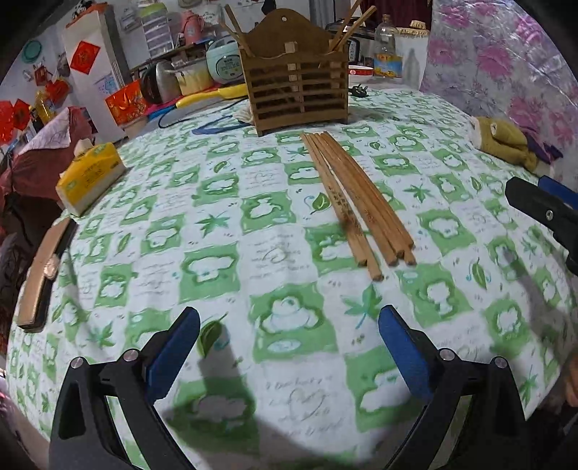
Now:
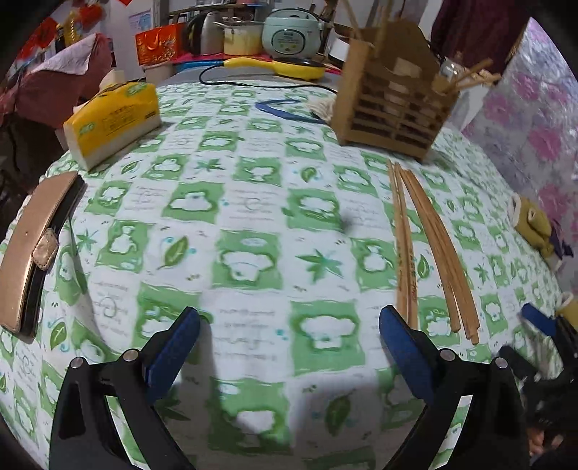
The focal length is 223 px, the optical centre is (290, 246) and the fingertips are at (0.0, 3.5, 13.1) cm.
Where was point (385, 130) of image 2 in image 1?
[293, 108]
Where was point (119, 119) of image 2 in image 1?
[92, 174]
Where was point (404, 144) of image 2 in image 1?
[317, 112]
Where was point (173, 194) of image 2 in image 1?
[128, 211]
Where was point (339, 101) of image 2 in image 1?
[250, 102]
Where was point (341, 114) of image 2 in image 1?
[252, 112]
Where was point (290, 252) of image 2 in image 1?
[191, 221]
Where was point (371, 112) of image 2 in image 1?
[271, 98]
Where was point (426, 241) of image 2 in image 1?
[330, 180]
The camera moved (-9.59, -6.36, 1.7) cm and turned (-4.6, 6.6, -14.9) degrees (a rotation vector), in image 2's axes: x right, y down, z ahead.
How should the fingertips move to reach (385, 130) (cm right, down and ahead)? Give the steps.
Match in image 1: (293, 108)
Lens distortion: too large to triangulate
Depth by eye ~ 23.9 cm
Right of the camera ~ 12.3 cm
Down from the camera ~ -14.9 cm
Offset = (right, down, depth) - fingertips = (12.3, -14.9, 23.9) - (0.0, 3.5, 13.1) = (12.3, -18.4, 10.8) cm
Between the fingers? no
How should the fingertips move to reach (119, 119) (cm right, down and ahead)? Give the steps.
Match in image 1: (92, 174)
Lens distortion: too large to triangulate
Depth by eye ~ 16.3 cm
Right of the camera ~ -19.1 cm
Down from the camera ~ -14.3 cm
Offset = (right, down, depth) - fingertips = (-19.1, -14.3, 16.3) - (0.0, 3.5, 13.1) = (-19.1, -17.8, 3.2) cm
Between the fingers? no
